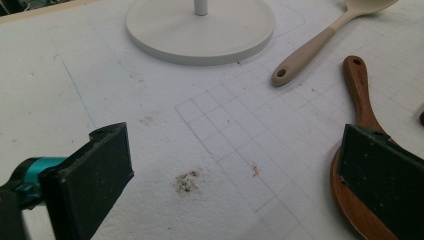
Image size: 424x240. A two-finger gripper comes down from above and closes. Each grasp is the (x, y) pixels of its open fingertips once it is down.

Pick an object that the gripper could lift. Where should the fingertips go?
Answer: [[337, 89], [374, 96]]

